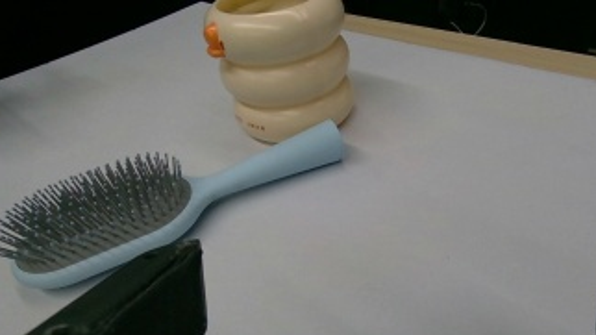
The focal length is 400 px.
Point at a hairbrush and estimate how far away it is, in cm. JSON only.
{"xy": [108, 223], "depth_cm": 24.7}
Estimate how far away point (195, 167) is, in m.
0.321
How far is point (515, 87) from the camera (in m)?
0.356
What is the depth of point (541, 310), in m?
0.199
